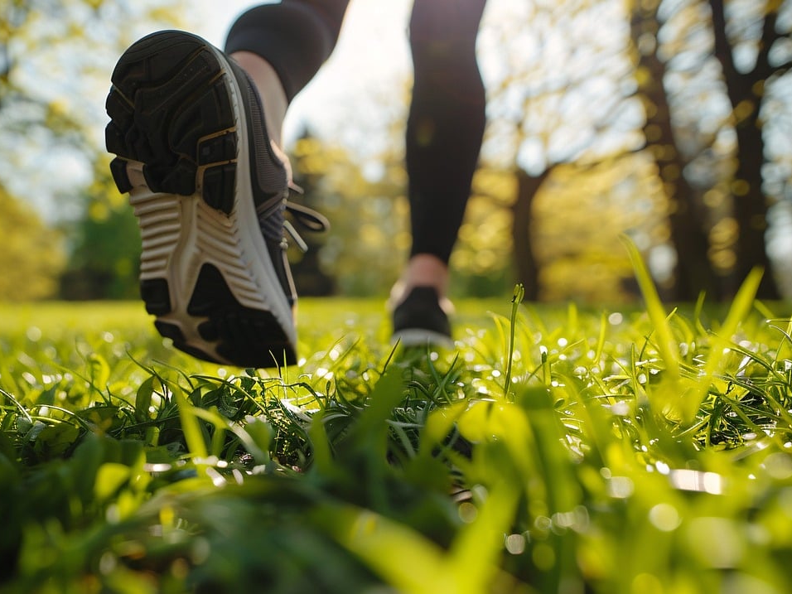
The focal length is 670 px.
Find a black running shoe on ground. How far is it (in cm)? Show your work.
Pixel: (202, 200)
Endpoints: (161, 34), (247, 365)
Size in pixels = sqrt((247 - 161)^2 + (365 - 34)^2) = 342 px
Physical size: about 26.0 cm
Depth = focal length * physical size / size in pixels = 670 * 26.0 / 342 = 50.9 cm
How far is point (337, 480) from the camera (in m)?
0.255
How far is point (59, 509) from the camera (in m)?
0.263
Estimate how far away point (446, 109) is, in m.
0.722
